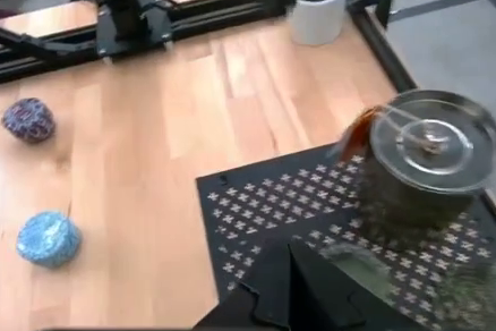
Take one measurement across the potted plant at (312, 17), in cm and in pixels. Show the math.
Real span: about 8.6 cm
Edges: (288, 17), (343, 17)
Span in pixels = 343 - 288 = 55 px
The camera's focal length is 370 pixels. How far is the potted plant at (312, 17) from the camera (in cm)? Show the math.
Depth = focal length * real span / span in pixels = 370 * 8.6 / 55 = 57.9 cm
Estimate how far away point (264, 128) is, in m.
0.518
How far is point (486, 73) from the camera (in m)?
1.618
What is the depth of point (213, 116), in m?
0.538
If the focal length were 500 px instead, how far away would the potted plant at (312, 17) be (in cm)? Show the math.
Depth = focal length * real span / span in pixels = 500 * 8.6 / 55 = 78.2 cm
